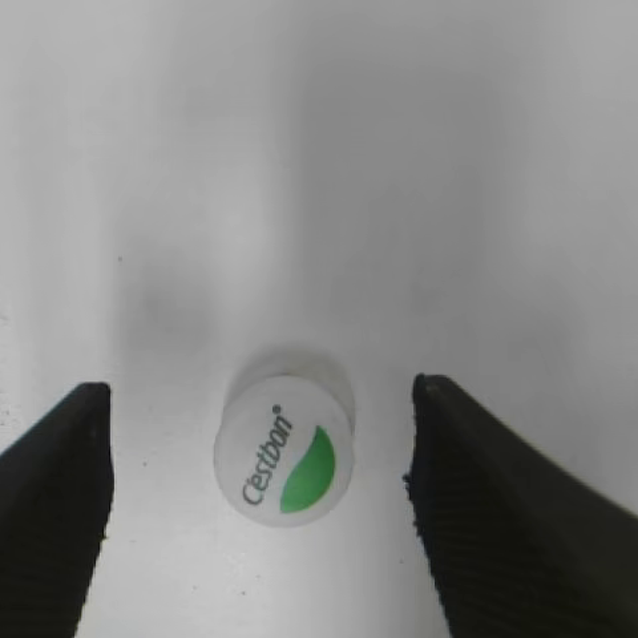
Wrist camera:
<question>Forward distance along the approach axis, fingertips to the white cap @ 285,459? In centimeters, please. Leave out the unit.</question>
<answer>0.8</answer>
